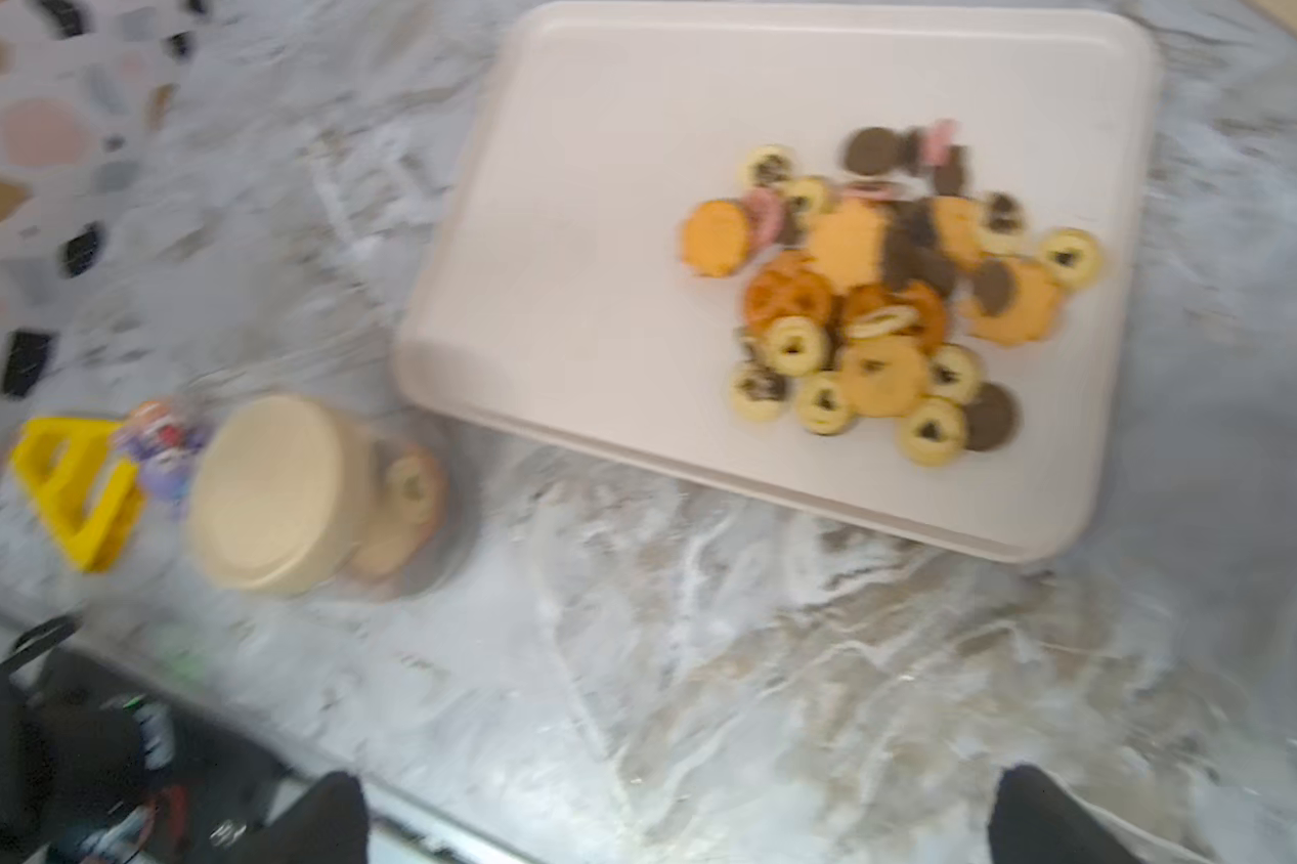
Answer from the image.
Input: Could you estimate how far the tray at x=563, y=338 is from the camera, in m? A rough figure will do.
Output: roughly 0.40 metres
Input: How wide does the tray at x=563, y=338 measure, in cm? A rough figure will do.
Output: roughly 27 centimetres
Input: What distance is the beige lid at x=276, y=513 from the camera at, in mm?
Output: roughly 290 millimetres
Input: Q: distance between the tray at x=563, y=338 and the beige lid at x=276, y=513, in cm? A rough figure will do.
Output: roughly 17 centimetres
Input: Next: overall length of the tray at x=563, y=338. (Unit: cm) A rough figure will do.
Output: roughly 39 centimetres
